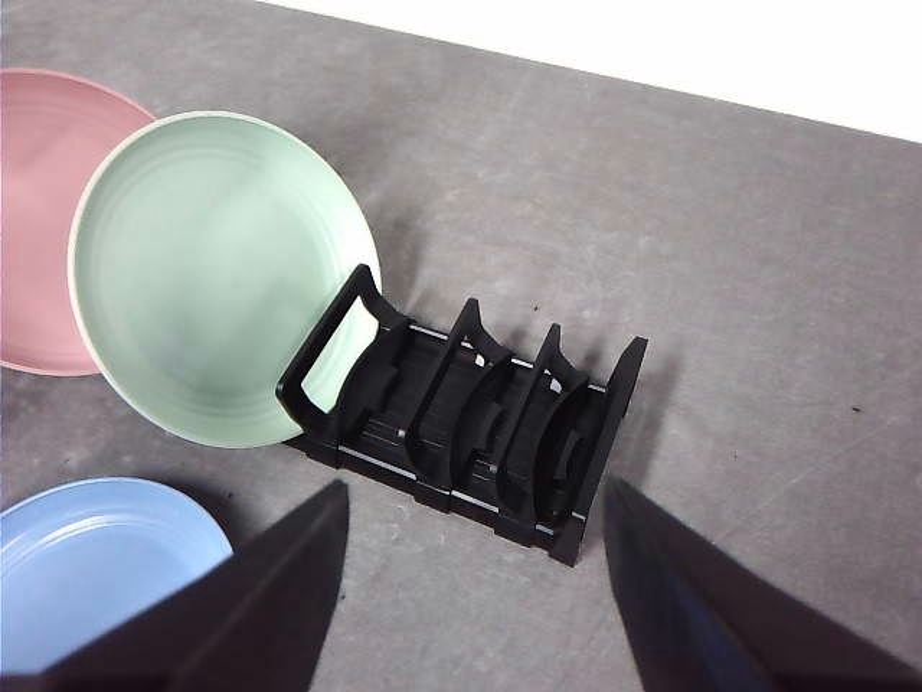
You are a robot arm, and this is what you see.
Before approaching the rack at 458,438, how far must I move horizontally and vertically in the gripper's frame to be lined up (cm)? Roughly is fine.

left by 1, down by 13

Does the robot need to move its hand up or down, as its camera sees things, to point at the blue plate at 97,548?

down

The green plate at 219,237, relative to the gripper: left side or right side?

left

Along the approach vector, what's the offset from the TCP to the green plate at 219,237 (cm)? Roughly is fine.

30

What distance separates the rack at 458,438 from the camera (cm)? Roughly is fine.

41

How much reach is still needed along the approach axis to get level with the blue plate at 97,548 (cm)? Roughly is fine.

22

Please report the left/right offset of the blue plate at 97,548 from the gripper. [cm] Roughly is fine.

left by 23

